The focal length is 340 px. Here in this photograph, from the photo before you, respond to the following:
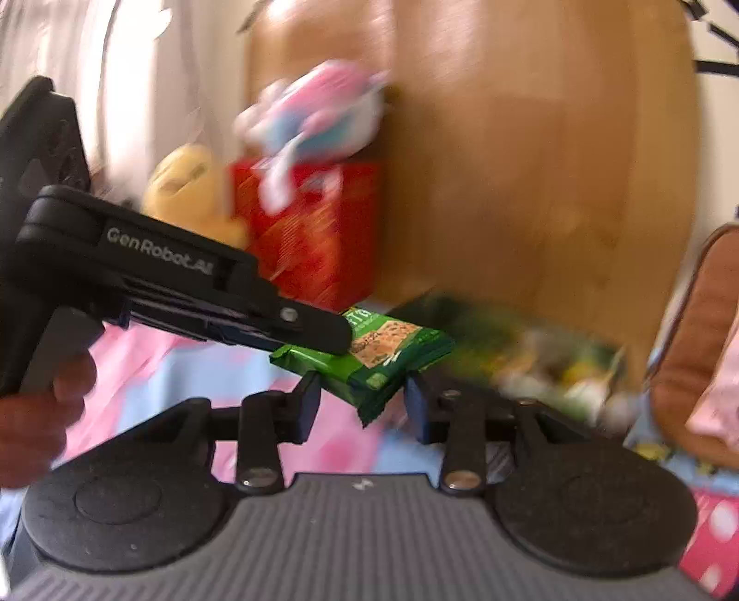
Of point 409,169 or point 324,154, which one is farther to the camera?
point 409,169

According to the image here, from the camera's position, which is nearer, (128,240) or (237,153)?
(128,240)

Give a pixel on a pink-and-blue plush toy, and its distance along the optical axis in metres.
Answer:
(318, 120), 0.359 metres

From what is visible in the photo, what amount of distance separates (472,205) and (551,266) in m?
0.129

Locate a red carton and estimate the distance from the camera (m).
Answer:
[314,236], 0.437 m

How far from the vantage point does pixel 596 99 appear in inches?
10.73

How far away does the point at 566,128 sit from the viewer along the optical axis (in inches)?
12.17

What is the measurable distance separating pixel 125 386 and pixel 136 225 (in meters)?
0.304

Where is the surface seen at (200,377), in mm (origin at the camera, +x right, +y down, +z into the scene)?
(-167, 81, 321)

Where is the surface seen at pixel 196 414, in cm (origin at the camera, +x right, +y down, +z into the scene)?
(-4.3, 3.0, 7.8)

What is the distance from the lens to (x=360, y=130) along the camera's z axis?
0.385 metres

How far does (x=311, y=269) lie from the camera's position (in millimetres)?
458

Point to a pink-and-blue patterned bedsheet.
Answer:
(152, 370)

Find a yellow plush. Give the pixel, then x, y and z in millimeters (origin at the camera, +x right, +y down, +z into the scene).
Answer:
(184, 189), at (-236, -145, 399)

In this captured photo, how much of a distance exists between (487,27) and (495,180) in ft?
0.690

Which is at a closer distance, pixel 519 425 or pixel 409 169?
pixel 519 425

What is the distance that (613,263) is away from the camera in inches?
13.06

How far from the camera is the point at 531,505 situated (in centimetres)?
4.6

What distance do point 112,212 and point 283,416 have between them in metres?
0.072

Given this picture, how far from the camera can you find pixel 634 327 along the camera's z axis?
338 millimetres

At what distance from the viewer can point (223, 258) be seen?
94 millimetres
